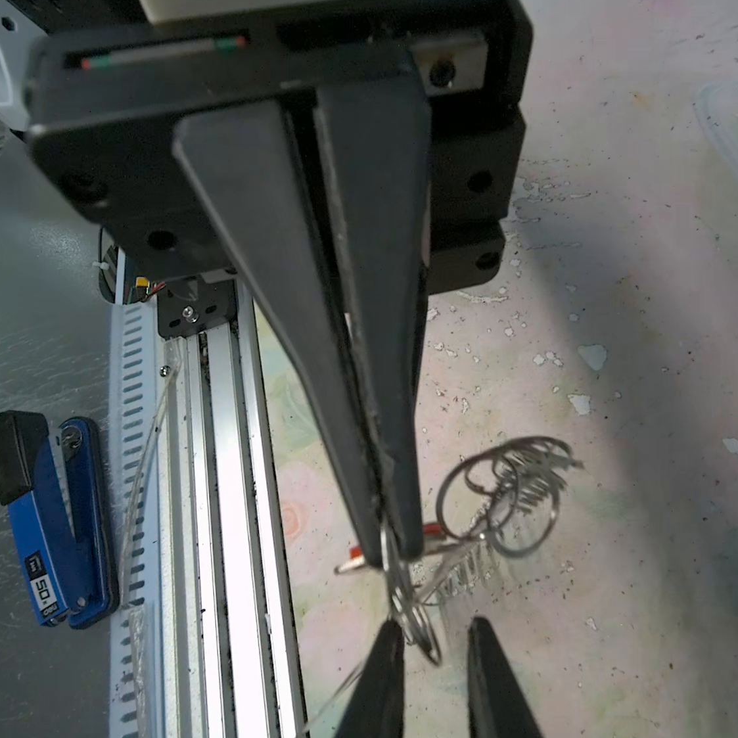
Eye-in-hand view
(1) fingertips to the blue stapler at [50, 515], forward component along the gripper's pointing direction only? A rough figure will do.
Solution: 18cm
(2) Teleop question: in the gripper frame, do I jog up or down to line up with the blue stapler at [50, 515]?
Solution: down
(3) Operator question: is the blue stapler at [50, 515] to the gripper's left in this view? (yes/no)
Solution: yes
